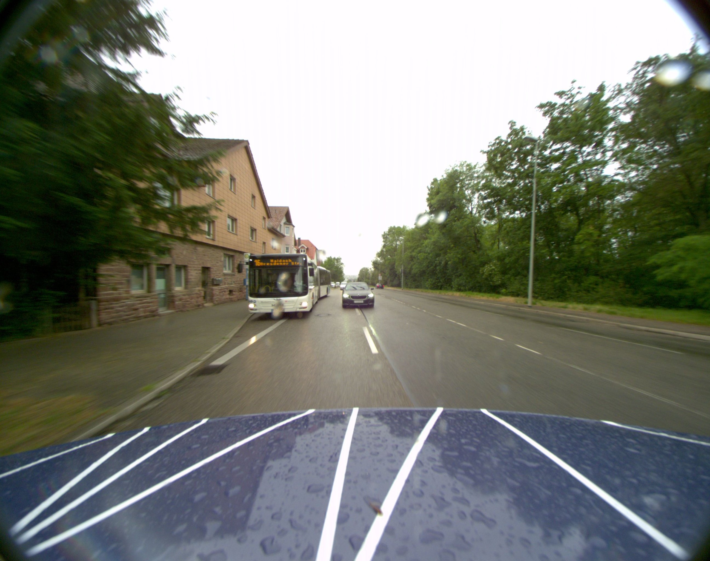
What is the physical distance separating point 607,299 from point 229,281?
2301 centimetres

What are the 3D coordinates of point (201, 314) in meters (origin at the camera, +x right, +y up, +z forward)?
(-7.50, -1.49, 12.07)

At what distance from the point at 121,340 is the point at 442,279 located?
116ft

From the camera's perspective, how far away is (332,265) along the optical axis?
62537 mm

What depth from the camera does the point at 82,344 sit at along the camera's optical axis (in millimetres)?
6202

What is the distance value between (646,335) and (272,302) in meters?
13.0

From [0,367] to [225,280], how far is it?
11.8 m

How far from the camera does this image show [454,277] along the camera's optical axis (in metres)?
35.4

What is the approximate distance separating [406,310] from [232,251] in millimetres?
12315

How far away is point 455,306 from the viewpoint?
15.6m

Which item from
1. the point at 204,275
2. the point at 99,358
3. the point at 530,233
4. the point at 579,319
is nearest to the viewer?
the point at 99,358

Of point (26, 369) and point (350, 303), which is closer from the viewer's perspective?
point (26, 369)

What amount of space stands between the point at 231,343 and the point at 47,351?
12.1 ft

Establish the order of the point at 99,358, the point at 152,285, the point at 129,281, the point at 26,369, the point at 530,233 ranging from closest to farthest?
the point at 26,369
the point at 99,358
the point at 129,281
the point at 152,285
the point at 530,233

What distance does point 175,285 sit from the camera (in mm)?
11832

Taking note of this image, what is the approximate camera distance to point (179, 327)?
8789 mm

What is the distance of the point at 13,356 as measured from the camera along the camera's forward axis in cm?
513

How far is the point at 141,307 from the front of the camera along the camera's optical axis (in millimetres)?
9295

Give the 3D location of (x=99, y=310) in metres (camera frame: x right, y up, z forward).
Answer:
(-7.90, -0.83, 7.67)

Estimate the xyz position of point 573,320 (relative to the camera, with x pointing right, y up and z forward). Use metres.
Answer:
(9.70, -1.64, 11.13)

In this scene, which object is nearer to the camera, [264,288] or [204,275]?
[264,288]

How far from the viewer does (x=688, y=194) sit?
1474 centimetres

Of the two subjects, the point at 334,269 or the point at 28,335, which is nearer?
the point at 28,335
